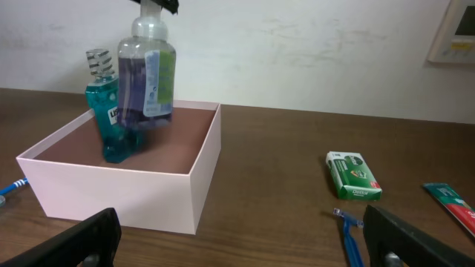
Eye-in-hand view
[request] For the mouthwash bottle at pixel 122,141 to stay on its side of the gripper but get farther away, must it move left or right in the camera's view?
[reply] Left
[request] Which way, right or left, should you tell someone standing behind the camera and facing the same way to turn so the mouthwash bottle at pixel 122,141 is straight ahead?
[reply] Left
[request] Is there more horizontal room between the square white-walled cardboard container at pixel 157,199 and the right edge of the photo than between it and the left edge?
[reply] Yes
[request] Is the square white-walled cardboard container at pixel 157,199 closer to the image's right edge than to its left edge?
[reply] No
